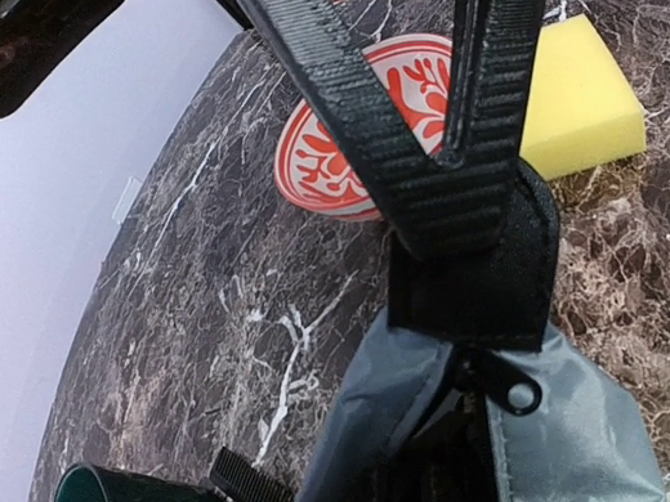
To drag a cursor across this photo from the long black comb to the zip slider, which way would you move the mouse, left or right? right
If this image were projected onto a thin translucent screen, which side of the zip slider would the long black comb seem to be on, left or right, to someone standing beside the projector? left
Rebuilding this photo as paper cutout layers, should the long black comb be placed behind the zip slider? yes
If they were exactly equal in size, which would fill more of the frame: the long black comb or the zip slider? the zip slider
